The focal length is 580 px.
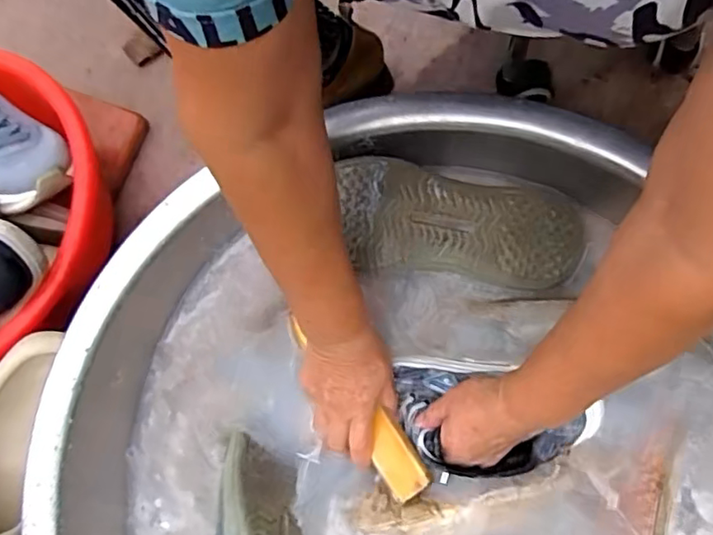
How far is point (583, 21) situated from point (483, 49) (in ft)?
1.498

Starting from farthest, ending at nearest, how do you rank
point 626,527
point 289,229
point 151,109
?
point 151,109, point 626,527, point 289,229

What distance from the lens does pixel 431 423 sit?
20.21 inches

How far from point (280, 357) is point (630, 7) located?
1.417 ft

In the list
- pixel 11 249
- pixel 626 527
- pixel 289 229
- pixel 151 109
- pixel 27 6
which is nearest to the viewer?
pixel 289 229

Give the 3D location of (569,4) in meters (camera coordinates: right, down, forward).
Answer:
(0.090, -0.110, 0.251)

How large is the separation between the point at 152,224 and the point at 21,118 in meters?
0.240

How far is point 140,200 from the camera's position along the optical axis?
29.43 inches

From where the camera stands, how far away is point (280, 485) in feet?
1.750

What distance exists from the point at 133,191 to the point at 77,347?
0.282m

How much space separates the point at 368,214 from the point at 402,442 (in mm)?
211

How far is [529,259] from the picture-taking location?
51.2 centimetres

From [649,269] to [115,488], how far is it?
49.8cm

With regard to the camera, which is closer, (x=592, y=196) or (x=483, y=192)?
(x=483, y=192)

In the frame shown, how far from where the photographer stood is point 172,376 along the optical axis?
22.74 inches

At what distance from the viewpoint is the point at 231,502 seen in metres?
0.507

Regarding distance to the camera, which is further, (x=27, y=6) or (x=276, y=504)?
(x=27, y=6)

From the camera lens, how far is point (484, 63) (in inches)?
27.30

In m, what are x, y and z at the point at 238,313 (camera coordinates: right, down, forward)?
(-0.117, 0.047, 0.581)

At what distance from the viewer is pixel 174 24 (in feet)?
0.985

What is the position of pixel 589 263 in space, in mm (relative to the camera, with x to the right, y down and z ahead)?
(214, -2, 526)

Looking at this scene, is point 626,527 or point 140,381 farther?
point 140,381

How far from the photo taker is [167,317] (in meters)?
0.584
